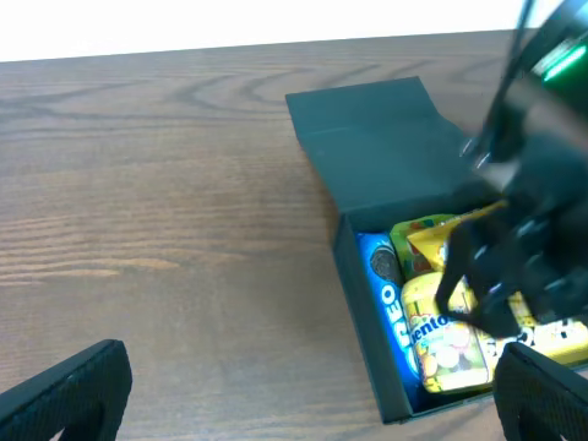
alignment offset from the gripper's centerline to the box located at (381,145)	Right: 0.089 meters, down: 0.059 meters.
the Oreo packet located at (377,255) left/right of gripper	Right.
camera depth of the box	0.488 meters.
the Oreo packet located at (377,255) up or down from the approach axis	Down.
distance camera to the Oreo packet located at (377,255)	0.390 meters.
